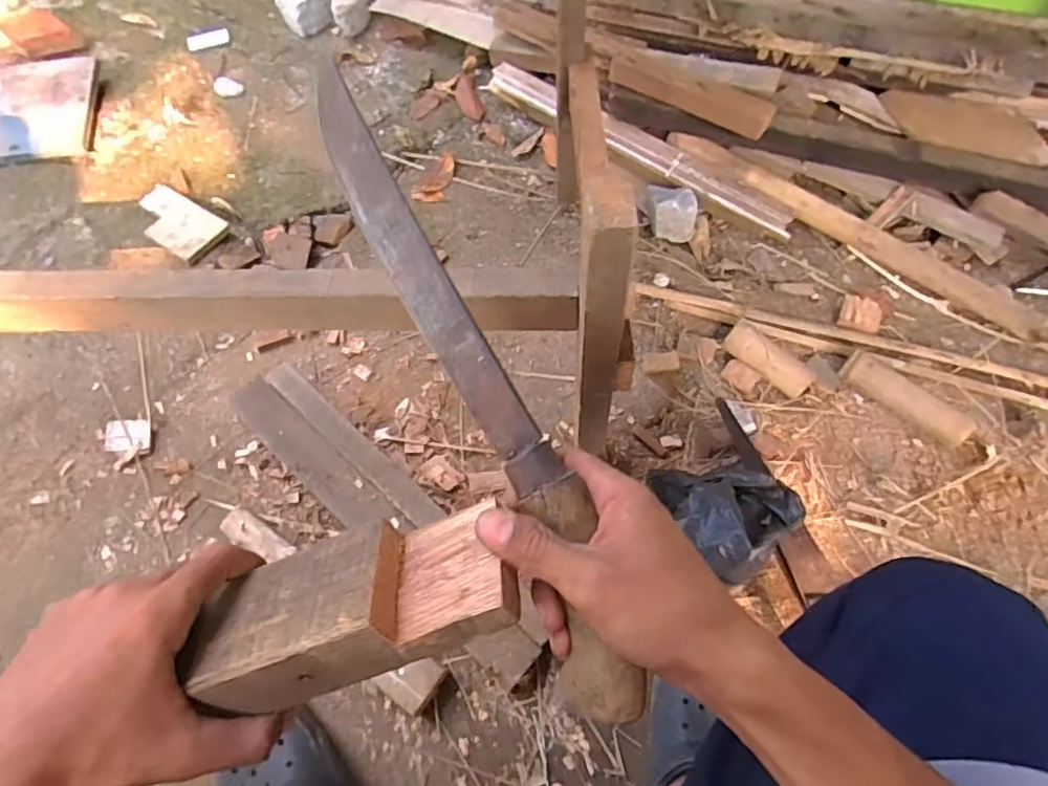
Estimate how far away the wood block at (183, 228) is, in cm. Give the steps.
Edge pixels: (140, 199), (215, 244)
True size ≈ 15.7 cm
Apparent size = √((215 − 140)² + (244 − 199)²) = 87 px
Focal length ≈ 600 px
Depth = focal length × true size ÷ apparent size = 600 × 15.7 ÷ 87 = 108.3 cm
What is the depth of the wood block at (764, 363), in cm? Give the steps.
Edge pixels: (730, 331), (808, 389)
True size ≈ 14.9 cm
Apparent size = √((808 − 730)² + (389 − 331)²) = 97 px
Depth = focal length × true size ÷ apparent size = 600 × 14.9 ÷ 97 = 92.2 cm
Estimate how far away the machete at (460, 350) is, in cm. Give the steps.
Edge pixels: (333, 63), (624, 722)
True size ≈ 36.5 cm
Apparent size = √((624 − 333)² + (722 − 63)²) = 720 px
Depth = focal length × true size ÷ apparent size = 600 × 36.5 ÷ 720 = 30.4 cm
